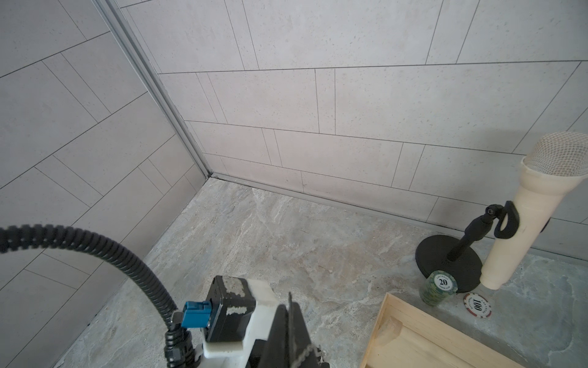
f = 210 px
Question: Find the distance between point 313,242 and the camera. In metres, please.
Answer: 0.529m

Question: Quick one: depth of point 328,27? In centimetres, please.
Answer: 32.4cm

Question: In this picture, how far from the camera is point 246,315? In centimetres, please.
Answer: 16.7cm

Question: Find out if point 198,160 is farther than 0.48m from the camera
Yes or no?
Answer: yes

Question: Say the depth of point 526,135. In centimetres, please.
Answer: 31.2cm

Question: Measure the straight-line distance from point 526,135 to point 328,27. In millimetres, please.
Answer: 338mm

